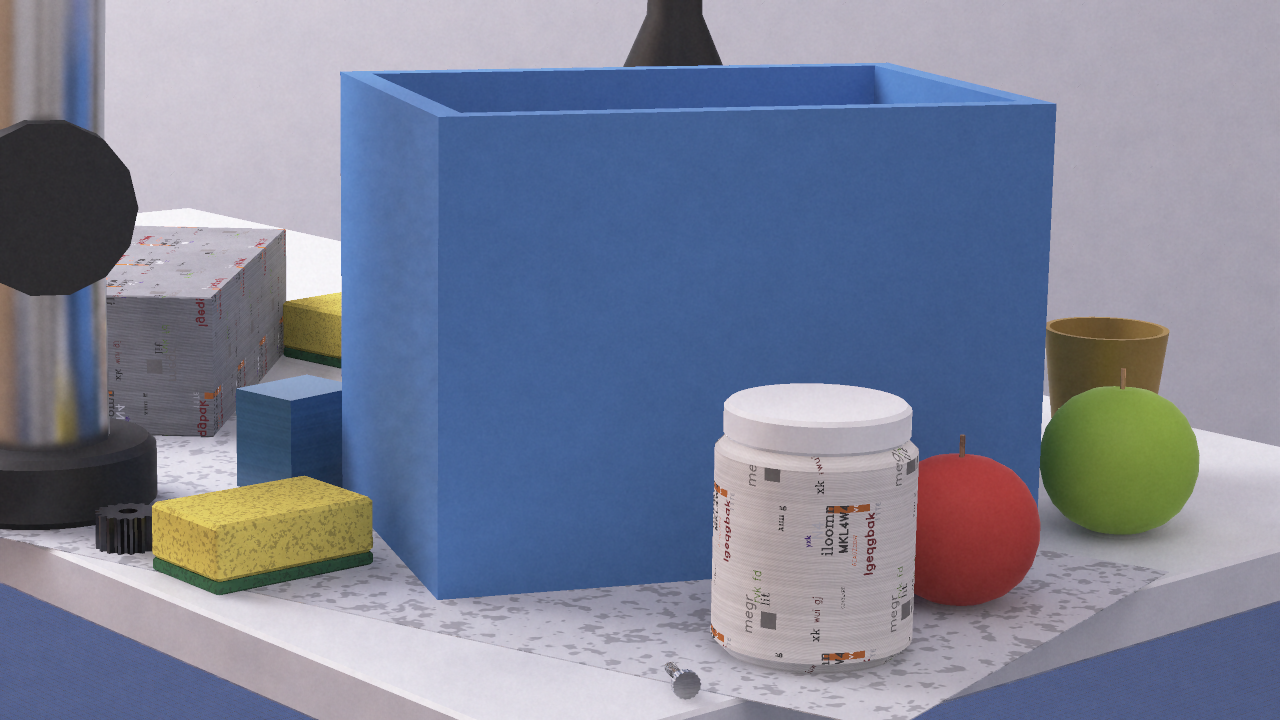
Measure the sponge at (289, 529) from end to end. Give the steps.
True size ≈ 10.3 cm
Endpoints: (154, 554), (372, 515)
Apparent size = √((372 - 154)² + (554 - 515)²) = 221 px
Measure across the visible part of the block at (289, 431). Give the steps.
True size ≈ 5.5 cm
Endpoints: (236, 431), (341, 431)
Apparent size = 341 - 236 = 105 px
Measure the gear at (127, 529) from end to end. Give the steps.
True size ≈ 2.7 cm
Endpoints: (95, 529), (151, 529)
Apparent size = 151 - 95 = 56 px
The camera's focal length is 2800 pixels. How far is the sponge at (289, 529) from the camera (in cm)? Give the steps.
Depth = focal length × true size / apparent size = 2800 × 10.3 / 221 = 130.5 cm
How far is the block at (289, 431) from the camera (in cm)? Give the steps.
Depth = focal length × true size / apparent size = 2800 × 5.5 / 105 = 146.7 cm
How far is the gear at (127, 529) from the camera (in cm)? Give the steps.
Depth = focal length × true size / apparent size = 2800 × 2.7 / 56 = 135.0 cm
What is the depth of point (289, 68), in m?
3.682
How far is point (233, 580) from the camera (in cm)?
127.5
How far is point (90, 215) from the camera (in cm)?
136.0
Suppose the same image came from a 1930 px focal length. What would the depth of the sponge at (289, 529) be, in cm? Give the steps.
Depth = focal length × true size / apparent size = 1930 × 10.3 / 221 = 90.0 cm
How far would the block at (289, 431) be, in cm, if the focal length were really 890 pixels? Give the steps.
Depth = focal length × true size / apparent size = 890 × 5.5 / 105 = 46.6 cm
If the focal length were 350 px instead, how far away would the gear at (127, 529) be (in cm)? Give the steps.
Depth = focal length × true size / apparent size = 350 × 2.7 / 56 = 16.9 cm
